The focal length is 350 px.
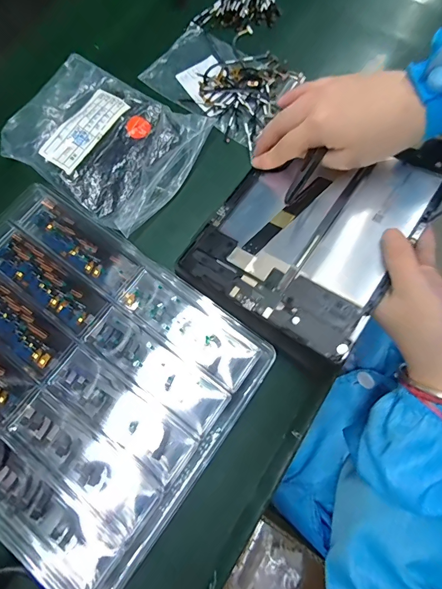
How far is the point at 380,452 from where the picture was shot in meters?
0.265

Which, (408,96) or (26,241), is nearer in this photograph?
(408,96)

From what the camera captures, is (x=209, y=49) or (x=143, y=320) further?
(x=209, y=49)

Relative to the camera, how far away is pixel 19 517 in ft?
0.840

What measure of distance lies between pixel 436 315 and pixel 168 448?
214 millimetres

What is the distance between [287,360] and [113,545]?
184 millimetres

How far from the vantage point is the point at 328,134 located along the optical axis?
25.2 cm

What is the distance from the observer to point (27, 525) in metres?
0.255

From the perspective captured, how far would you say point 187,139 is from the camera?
334 millimetres

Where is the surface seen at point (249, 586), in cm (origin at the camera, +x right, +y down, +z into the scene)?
(5.8, 61.3, 77.5)

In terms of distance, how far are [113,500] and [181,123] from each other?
33.6 centimetres

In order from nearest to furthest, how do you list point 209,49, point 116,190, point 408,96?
point 408,96, point 116,190, point 209,49

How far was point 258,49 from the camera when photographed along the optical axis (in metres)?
0.381

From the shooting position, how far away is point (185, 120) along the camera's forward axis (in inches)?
13.38

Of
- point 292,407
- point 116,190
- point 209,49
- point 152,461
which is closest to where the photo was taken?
point 152,461

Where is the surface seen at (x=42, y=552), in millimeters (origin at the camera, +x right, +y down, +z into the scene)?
(-124, 179, 247)

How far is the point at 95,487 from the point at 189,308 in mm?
151

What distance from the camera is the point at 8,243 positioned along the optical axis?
1.018 feet

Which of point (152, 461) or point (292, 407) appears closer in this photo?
point (152, 461)

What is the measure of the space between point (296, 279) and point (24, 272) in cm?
23.6

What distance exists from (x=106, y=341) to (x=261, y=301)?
0.131m

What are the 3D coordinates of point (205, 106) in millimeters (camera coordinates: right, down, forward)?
(-17, -203, 362)

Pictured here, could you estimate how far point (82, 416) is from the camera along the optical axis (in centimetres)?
27.3
